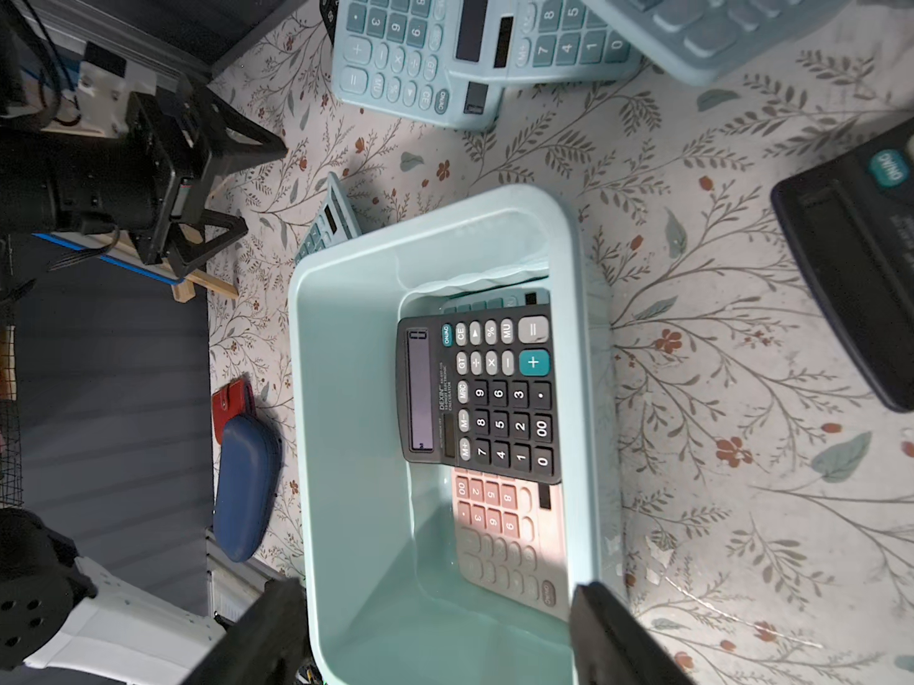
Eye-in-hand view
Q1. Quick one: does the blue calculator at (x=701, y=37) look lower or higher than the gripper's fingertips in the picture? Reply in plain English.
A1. In the picture, the blue calculator at (x=701, y=37) appears higher than the gripper's fingertips.

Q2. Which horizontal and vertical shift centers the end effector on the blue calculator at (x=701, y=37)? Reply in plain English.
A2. In the plane perpendicular to the gripper's axis, the tool must move to align with the blue calculator at (x=701, y=37) by 0.127 m right and 0.131 m up.

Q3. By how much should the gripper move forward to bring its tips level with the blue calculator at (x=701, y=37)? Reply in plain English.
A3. Along the tool axis, the blue calculator at (x=701, y=37) sits beyond the tool tip by 0.190 m.

